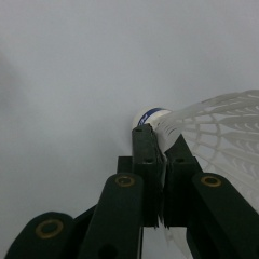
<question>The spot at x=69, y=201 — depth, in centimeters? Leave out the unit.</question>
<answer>13.4</answer>
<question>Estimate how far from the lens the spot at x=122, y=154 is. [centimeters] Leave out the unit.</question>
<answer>14.5</answer>
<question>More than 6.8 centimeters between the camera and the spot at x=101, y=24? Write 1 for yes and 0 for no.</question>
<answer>1</answer>
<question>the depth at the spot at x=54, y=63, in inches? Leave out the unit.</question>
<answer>5.9</answer>
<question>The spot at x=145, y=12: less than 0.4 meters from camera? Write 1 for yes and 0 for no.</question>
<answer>1</answer>
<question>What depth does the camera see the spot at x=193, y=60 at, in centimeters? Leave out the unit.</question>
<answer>17.0</answer>
